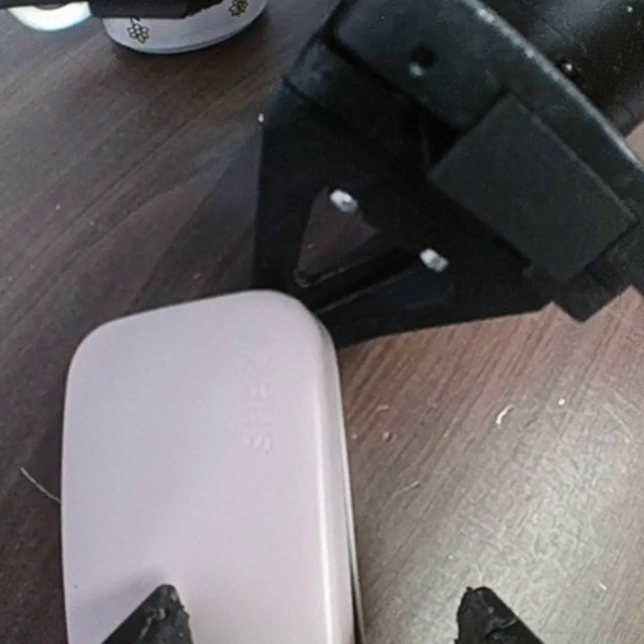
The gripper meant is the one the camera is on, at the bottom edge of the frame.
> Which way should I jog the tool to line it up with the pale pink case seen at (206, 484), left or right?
Left
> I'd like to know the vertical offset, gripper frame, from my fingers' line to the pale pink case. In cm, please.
Up by 2.0 cm
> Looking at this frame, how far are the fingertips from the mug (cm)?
23.1 cm
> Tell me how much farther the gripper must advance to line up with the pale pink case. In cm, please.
1.9 cm
